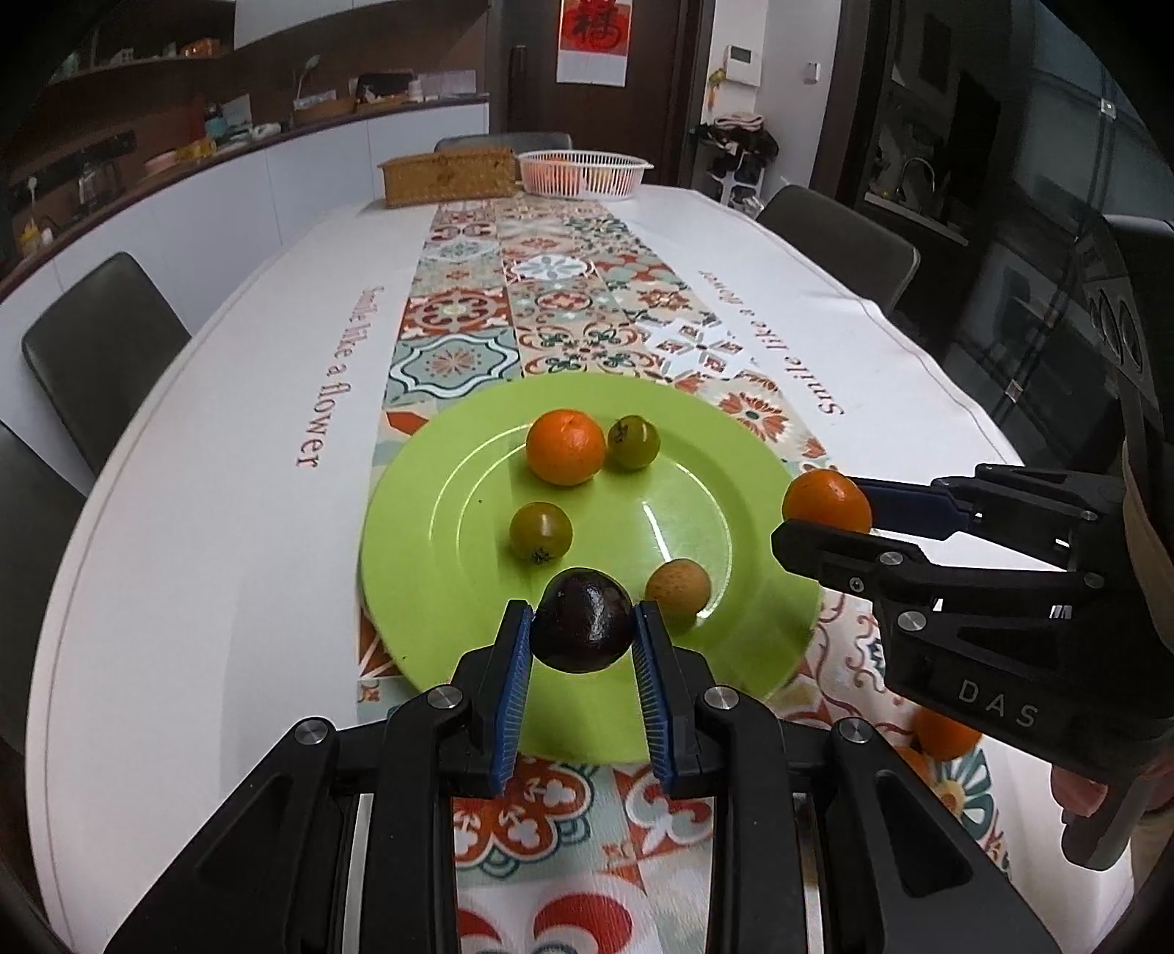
Width across the dark plum located at [582, 621], please. In millimetres, please. Roughly is fine. 27 mm
Estimate the camera's range to the green plate located at [439, 514]. In millimetres, please. Roughly is fine. 210 mm
Let me know the depth of the tan fruit located at [678, 587]. In millimetres, please. Roughly is fine. 175 mm
At what distance from the camera does the wicker box located at [450, 173] appear? In millimetres, please. Roughly is fine. 650 mm
